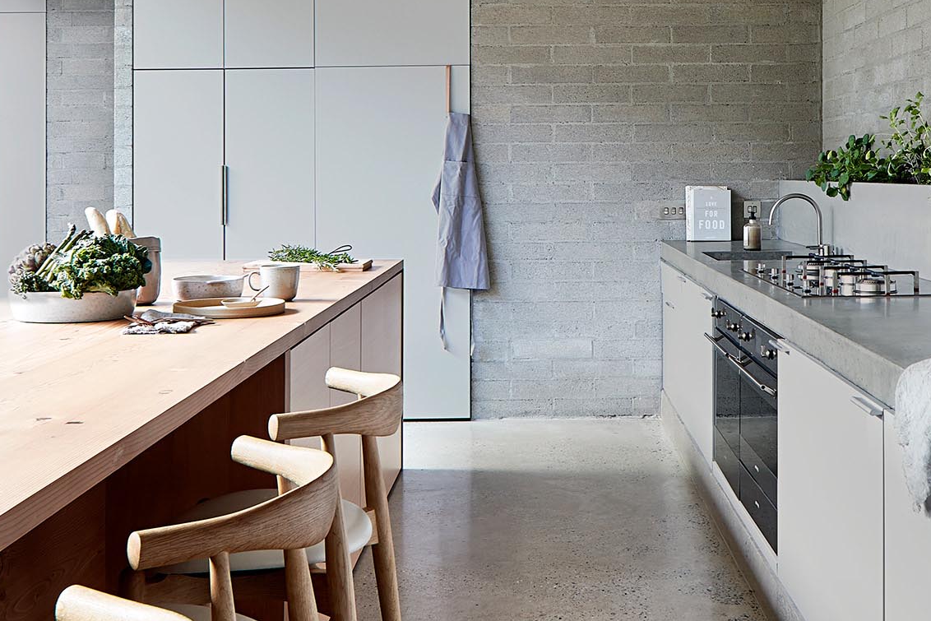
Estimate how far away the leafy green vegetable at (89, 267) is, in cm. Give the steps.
Edge pixels: (15, 258), (151, 269)
Actual size ≈ 33.0 cm
Size in the image = √((151 − 15)² + (269 − 258)²) = 136 px
Focal length ≈ 1210 px
Distance from the camera = focal length × actual size ÷ size in the image = 1210 × 33.0 ÷ 136 = 293.6 cm
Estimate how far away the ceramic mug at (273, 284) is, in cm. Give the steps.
Edge pixels: (245, 273), (300, 273)
Actual size ≈ 14.9 cm
Size in the image = 300 − 245 = 55 px
Distance from the camera = focal length × actual size ÷ size in the image = 1210 × 14.9 ÷ 55 = 327.8 cm
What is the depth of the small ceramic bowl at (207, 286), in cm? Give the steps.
Edge pixels: (172, 288), (243, 284)
Actual size ≈ 19.1 cm
Size in the image = √((243 − 172)² + (288 − 284)²) = 71 px
Distance from the camera = focal length × actual size ÷ size in the image = 1210 × 19.1 ÷ 71 = 325.5 cm
